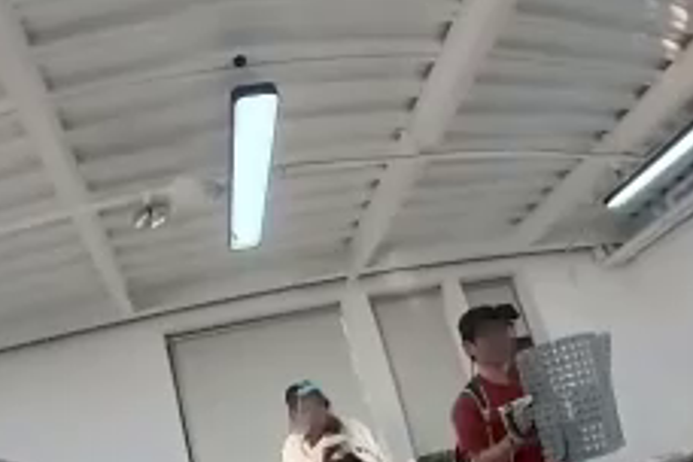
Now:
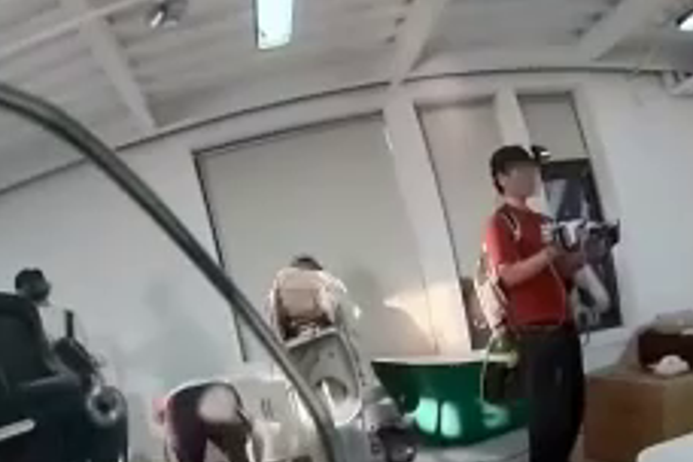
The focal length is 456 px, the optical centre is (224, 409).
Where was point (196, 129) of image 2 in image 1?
[169, 315]
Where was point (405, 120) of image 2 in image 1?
[360, 310]
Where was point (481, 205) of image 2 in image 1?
[437, 384]
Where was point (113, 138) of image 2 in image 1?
[93, 318]
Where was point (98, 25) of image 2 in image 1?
[90, 218]
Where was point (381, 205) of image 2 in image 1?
[340, 390]
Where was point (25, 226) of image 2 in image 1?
[2, 388]
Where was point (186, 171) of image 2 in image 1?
[158, 352]
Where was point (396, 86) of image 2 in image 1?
[352, 281]
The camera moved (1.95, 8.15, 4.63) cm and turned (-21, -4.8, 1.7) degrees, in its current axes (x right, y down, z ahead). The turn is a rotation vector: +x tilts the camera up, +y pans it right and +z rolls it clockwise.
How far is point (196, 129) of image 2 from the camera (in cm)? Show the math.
Same point in image 1: (169, 315)
Lens distortion: too large to triangulate
Estimated depth ≈ 314.6 cm
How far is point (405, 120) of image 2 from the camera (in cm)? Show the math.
Same point in image 1: (360, 310)
Lens distortion: too large to triangulate
Estimated depth ≈ 303.4 cm
